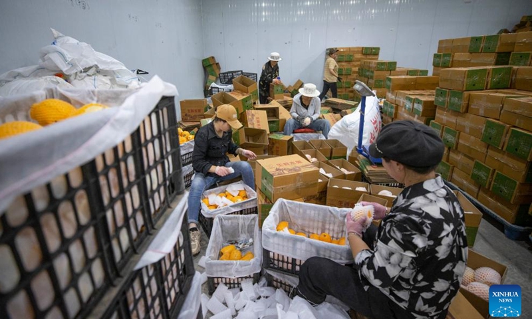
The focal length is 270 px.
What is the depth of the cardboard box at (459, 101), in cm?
323.4
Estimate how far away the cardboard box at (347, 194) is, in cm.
225.4
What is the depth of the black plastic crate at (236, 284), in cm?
198.5
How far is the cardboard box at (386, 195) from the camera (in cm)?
239.8
